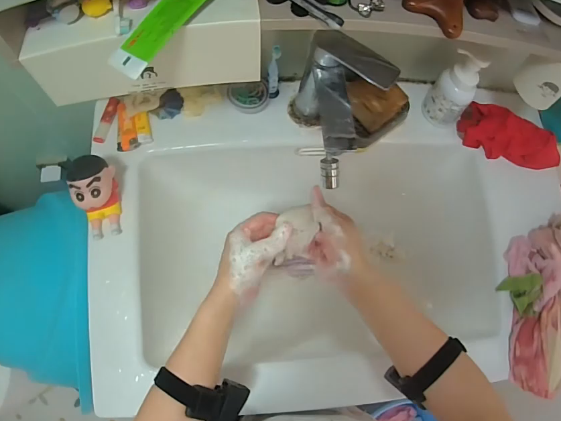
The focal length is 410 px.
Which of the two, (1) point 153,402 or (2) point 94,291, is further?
(2) point 94,291

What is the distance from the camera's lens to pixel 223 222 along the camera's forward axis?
1.945 ft

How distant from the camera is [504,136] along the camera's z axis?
60.2 cm

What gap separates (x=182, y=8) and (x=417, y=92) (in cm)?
48.3

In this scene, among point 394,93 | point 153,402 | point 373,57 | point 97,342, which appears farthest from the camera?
point 394,93

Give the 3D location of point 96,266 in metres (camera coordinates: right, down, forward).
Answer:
(-0.261, 0.076, 0.542)

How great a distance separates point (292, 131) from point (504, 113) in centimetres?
35.6

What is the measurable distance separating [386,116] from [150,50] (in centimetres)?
36.9

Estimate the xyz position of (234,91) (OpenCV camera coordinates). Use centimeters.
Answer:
(-6.6, -18.2, 60.7)

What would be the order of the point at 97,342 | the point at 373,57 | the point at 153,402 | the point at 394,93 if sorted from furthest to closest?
the point at 394,93 → the point at 97,342 → the point at 373,57 → the point at 153,402

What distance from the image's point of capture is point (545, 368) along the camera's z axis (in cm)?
46.3

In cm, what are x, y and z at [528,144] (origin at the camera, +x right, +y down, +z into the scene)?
(41.6, -12.2, 60.0)

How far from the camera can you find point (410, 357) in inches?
16.17

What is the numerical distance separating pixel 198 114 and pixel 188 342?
355 mm

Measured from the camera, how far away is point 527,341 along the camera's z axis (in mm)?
504

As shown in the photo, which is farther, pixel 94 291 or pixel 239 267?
pixel 94 291

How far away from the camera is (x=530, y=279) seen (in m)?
0.529

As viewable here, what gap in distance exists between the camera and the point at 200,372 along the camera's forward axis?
0.397m

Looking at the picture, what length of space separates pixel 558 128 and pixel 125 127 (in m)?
0.757

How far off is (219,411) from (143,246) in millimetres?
261

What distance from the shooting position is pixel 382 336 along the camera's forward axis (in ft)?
1.408

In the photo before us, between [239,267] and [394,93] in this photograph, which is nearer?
[239,267]

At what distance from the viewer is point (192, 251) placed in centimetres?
57.5
